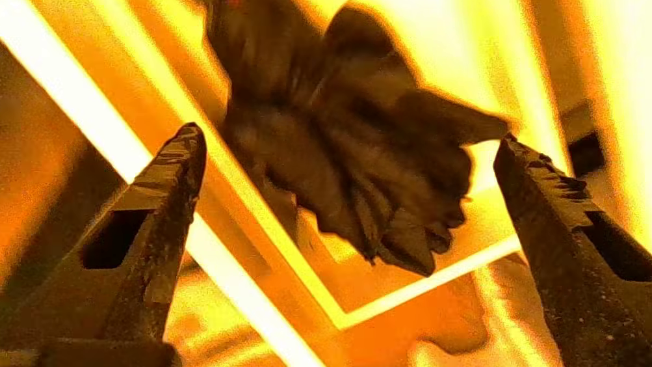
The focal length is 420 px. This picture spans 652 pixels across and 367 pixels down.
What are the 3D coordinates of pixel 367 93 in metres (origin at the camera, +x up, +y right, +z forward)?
(0.061, 0.028, 0.281)

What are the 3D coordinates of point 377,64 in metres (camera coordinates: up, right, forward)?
(0.081, 0.035, 0.283)

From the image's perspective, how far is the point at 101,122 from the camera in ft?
0.67

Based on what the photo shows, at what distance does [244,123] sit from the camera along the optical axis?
28.7 centimetres

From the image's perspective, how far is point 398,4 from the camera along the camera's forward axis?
0.942ft

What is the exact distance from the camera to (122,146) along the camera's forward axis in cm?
20.9

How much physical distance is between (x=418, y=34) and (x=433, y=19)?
1.4 cm

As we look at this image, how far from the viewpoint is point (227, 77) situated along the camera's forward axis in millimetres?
287

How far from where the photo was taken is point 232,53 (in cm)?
27.6

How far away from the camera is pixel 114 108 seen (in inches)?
8.13

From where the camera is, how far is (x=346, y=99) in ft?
0.91

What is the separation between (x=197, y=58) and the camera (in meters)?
0.29

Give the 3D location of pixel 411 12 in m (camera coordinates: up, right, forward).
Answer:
(0.121, 0.061, 0.290)
